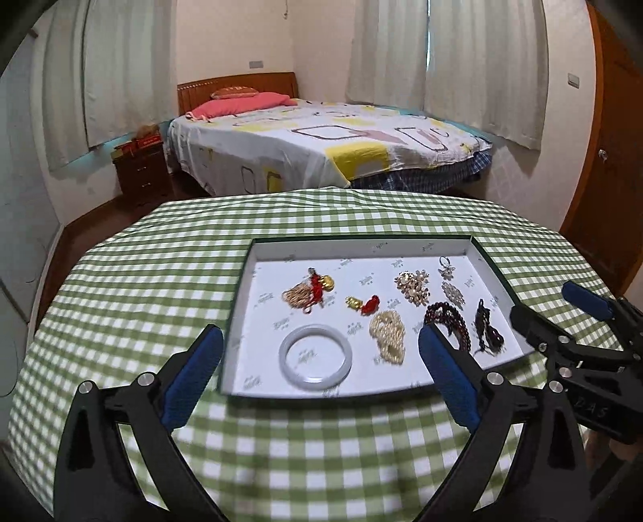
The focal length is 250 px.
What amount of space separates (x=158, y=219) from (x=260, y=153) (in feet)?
1.311

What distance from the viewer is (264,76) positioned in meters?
2.064

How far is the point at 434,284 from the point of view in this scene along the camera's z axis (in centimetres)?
29.9

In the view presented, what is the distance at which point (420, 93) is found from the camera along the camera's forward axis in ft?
4.683

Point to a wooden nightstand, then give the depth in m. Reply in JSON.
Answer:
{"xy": [139, 168], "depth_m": 1.474}

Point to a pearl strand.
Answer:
(388, 331)

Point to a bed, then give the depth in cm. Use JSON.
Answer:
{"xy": [322, 141], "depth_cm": 62.2}

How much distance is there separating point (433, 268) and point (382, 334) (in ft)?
0.488

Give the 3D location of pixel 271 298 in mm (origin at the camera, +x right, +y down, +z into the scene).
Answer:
(-58, 46, 283)

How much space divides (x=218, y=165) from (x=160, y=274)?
34.70 inches

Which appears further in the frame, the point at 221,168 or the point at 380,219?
the point at 221,168

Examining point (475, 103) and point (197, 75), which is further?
point (197, 75)

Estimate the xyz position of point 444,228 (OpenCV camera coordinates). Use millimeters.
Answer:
(221, -54, 403)

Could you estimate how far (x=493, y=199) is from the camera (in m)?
1.425

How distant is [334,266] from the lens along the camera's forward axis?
1.074ft

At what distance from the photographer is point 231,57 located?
68.89 inches

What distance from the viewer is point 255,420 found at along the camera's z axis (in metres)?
0.174

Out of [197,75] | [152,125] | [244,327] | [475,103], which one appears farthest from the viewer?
[197,75]

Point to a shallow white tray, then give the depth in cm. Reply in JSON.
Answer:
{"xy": [363, 249], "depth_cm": 33.6}

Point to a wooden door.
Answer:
(602, 160)

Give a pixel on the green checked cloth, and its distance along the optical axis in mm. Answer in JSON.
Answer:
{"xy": [161, 281], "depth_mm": 302}

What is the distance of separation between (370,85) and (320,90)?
743mm

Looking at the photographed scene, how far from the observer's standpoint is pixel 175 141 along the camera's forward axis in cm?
158.0
